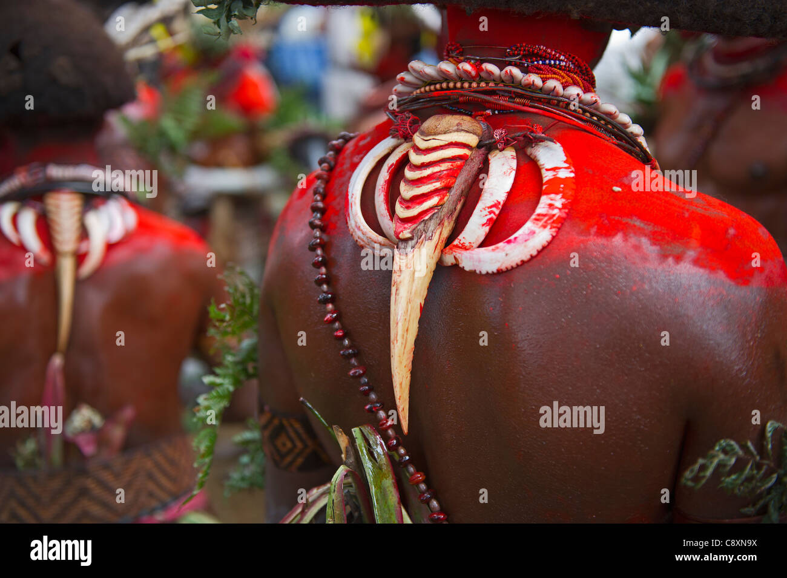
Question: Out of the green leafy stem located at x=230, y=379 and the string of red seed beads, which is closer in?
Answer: the string of red seed beads

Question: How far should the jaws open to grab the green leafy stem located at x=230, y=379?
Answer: 4.9 cm

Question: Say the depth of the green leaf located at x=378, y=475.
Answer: 87.9 cm

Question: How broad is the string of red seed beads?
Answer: 1.0 cm

